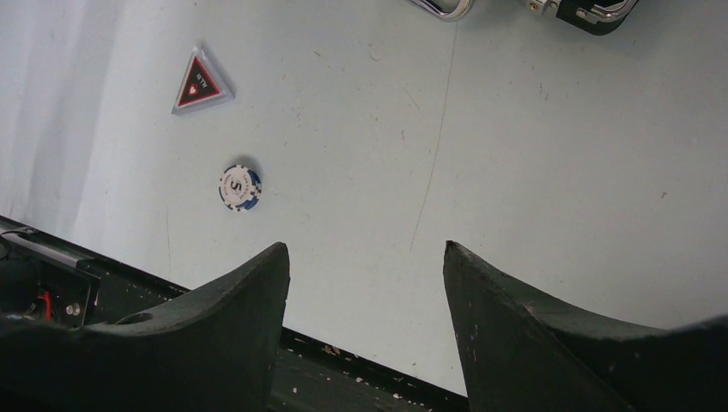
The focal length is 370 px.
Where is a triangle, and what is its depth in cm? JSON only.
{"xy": [205, 92], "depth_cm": 35.8}
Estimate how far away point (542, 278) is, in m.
0.260
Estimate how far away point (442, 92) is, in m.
0.289
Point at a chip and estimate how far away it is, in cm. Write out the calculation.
Location: (239, 180)
Edges: (240, 165), (240, 210)
Apparent size = 210 - 165 = 45 px
Real size ~ 4.2 cm
Depth = focal length * real size / apparent size = 370 * 4.2 / 45 = 34.5 cm
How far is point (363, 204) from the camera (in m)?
0.308
